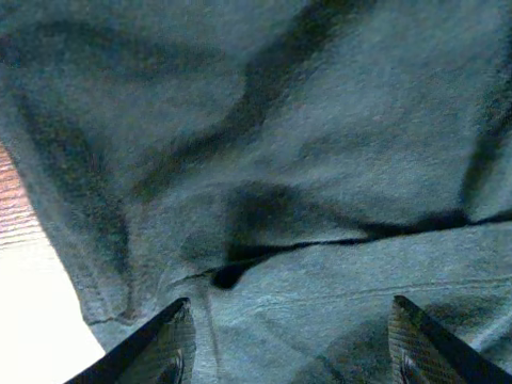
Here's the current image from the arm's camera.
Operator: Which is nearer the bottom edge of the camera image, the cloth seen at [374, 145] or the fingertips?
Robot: The fingertips are closer to the bottom edge than the cloth seen at [374, 145].
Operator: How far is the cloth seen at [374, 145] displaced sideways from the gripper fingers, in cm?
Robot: 3 cm to the right or so.
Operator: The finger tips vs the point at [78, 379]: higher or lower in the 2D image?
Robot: In the 2D image, the finger tips appear higher than the point at [78, 379].
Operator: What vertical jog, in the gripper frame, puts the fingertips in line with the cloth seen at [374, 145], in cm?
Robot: Shift 4 cm up.
